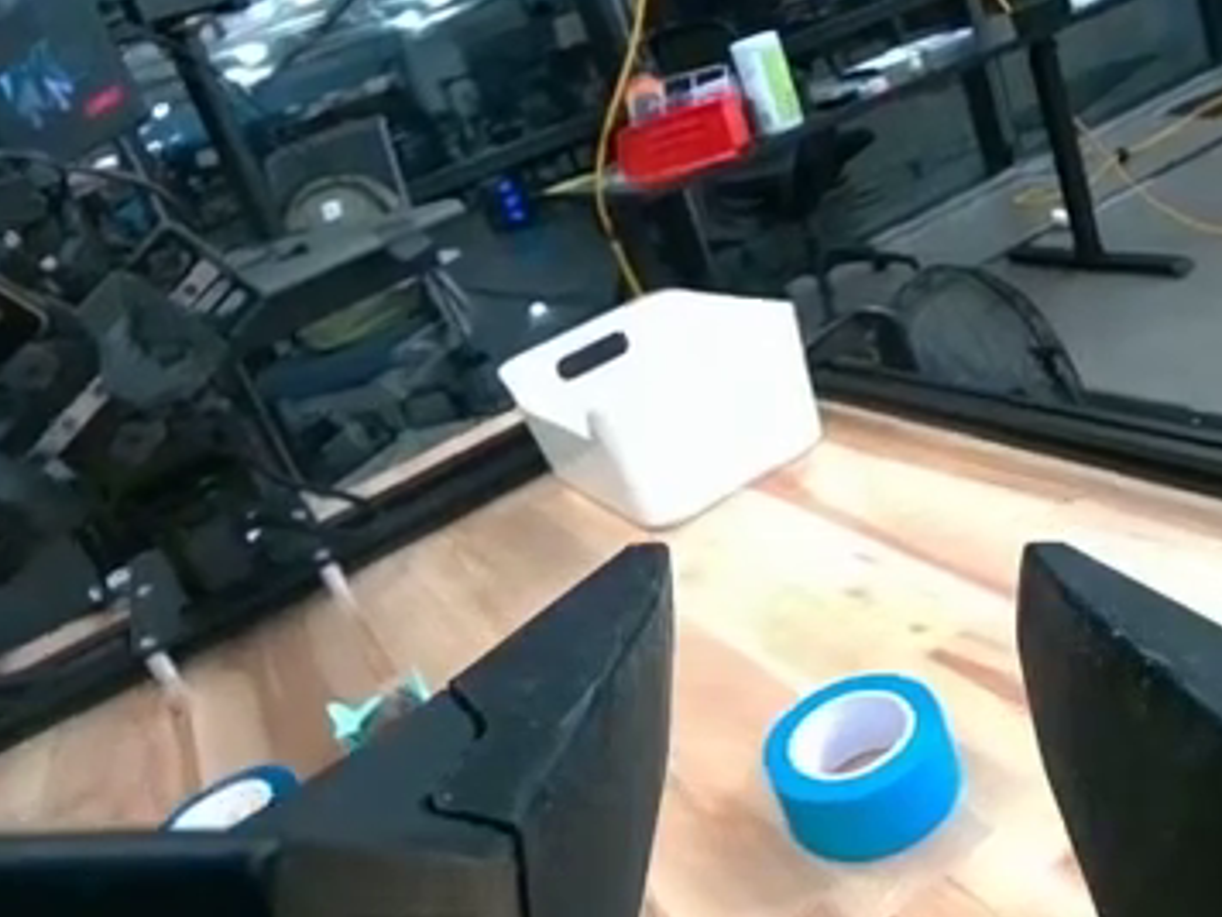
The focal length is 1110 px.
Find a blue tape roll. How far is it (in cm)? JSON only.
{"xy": [859, 750], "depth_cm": 37.4}
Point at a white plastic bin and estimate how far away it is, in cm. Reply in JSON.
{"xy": [671, 406], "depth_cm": 59.8}
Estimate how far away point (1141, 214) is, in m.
3.70
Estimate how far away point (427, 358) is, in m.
3.38
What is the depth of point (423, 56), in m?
3.63
